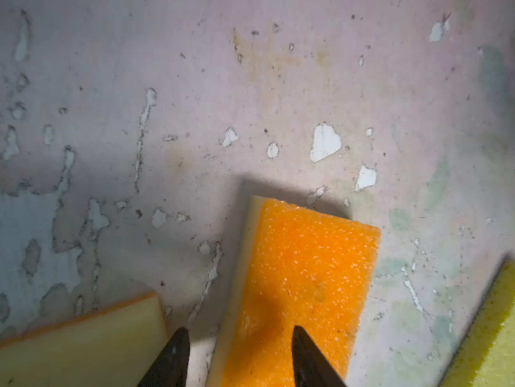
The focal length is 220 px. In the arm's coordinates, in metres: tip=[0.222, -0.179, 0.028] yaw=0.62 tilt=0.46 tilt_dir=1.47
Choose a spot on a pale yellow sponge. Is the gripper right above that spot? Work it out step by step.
Pale yellow sponge: pixel (71, 345)
Spot straight below the gripper: (234, 334)
Offset right in the image: about -0.063 m
Offset up in the image: about 0.007 m (measured in the arm's xy plane; from this camera angle, the point appears below the landing spot)
Image right, in the arm's axes = (cos(yaw), sin(yaw)) = (cos(0.62), sin(0.62)) = (0.814, 0.581)
Image up, in the arm's axes = (-sin(yaw), cos(yaw)) = (-0.581, 0.814)
Move = offset right * image right + offset up * image up = -0.063 * (0.814, 0.581) + 0.007 * (-0.581, 0.814) = (-0.055, -0.031) m
Goal = tip + move = (0.222, -0.179) + (-0.055, -0.031) = (0.167, -0.210) m
Distance to move = sqrt((-0.055)^2 + (-0.031)^2) = 0.063 m
Lined up (within 0.02 m)? 0.063 >= 0.02, so no
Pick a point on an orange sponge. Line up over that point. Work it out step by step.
Orange sponge: pixel (302, 268)
Spot straight below the gripper: (234, 334)
Offset right in the image: about 0.031 m
Offset up in the image: about 0.027 m
Image right, in the arm's axes = (cos(yaw), sin(yaw)) = (cos(0.62), sin(0.62)) = (0.814, 0.581)
Image up, in the arm's axes = (-sin(yaw), cos(yaw)) = (-0.581, 0.814)
Move = offset right * image right + offset up * image up = 0.031 * (0.814, 0.581) + 0.027 * (-0.581, 0.814) = (0.010, 0.040) m
Goal = tip + move = (0.222, -0.179) + (0.010, 0.040) = (0.232, -0.139) m
Distance to move = sqrt(0.010^2 + 0.040^2) = 0.041 m
Lined up before the move (within 0.02 m)? 0.041 >= 0.02, so no
